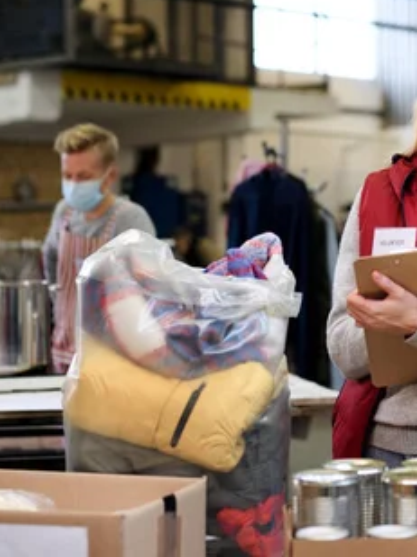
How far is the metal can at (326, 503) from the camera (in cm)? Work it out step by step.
Edge pixels: (292, 503), (361, 503)
Real size ~ 8.2 cm
Apparent size = 361 - 292 = 69 px
Focal length ~ 1250 px
Distance = focal length * real size / apparent size = 1250 * 8.2 / 69 = 148.6 cm
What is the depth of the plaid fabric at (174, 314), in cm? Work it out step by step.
Edge pixels: (77, 276), (294, 316)
Real size ~ 32.0 cm
Apparent size = sqrt((294 - 77)**2 + (316 - 276)**2) = 221 px
Distance = focal length * real size / apparent size = 1250 * 32.0 / 221 = 181.0 cm
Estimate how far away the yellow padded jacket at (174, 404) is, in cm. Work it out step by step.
Edge pixels: (67, 378), (274, 398)
Real size ~ 29.2 cm
Apparent size = sqrt((274 - 67)**2 + (398 - 378)**2) = 208 px
Distance = focal length * real size / apparent size = 1250 * 29.2 / 208 = 175.5 cm
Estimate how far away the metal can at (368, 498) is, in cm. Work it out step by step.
Edge pixels: (340, 459), (381, 523)
Real size ~ 9.5 cm
Apparent size = sqrt((381 - 340)**2 + (523 - 459)**2) = 76 px
Distance = focal length * real size / apparent size = 1250 * 9.5 / 76 = 156.2 cm
